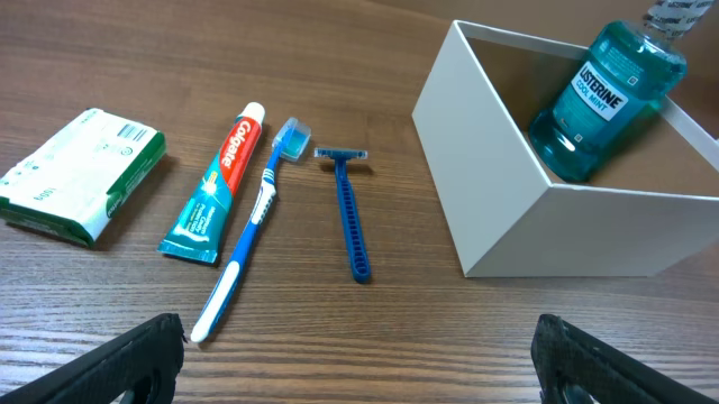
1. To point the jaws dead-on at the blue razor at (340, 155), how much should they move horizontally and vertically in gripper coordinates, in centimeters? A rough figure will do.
Shift 2 centimetres left and 2 centimetres down.
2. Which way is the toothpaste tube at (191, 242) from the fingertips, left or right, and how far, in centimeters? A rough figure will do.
10 centimetres left, roughly.
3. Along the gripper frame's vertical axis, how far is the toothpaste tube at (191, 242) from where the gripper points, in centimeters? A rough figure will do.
Shift 5 centimetres down.
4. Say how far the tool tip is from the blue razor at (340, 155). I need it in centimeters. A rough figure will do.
21 centimetres, roughly.
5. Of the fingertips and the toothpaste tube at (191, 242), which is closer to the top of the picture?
The toothpaste tube at (191, 242) is closer to the top edge than the fingertips.
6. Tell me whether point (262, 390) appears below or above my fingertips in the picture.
Point (262, 390) appears below the fingertips in the picture.
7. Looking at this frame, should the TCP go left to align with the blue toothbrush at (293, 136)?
Yes
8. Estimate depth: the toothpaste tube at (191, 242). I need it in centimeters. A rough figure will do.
I'd say 22 centimetres.
